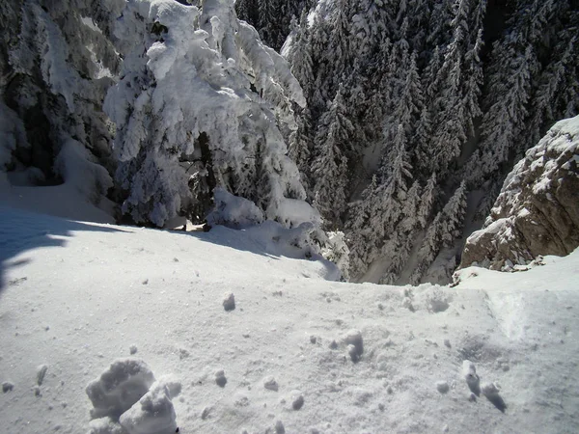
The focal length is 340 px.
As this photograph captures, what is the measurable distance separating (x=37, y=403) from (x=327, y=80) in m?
24.1

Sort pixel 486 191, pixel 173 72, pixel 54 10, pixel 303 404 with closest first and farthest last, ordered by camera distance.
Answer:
pixel 303 404
pixel 173 72
pixel 54 10
pixel 486 191

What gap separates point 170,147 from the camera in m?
8.41

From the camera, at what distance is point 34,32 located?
952cm

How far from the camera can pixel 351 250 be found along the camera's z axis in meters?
22.2

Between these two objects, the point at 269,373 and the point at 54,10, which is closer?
the point at 269,373

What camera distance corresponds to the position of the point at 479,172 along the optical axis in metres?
21.4

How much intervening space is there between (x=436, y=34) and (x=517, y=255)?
57.3 ft

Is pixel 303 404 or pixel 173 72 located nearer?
pixel 303 404

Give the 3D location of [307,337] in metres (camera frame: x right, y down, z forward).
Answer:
(0.16, 1.11, 3.16)

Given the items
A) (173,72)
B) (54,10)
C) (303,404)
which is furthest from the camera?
(54,10)

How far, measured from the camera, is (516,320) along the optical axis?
10.9ft

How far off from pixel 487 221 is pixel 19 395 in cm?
1421

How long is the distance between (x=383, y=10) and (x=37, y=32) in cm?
2001

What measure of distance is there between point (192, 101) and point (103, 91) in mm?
5353

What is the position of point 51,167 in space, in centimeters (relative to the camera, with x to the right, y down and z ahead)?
(-727, -152, 1049)

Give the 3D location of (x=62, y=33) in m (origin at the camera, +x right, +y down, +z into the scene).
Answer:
(-6.87, -5.55, 10.38)

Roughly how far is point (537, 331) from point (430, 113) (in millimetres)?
21596

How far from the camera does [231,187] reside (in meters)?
9.88

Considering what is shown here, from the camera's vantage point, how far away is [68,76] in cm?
970

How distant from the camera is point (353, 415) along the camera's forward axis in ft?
8.32

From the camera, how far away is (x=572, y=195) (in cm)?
868

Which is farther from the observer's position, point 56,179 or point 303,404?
point 56,179
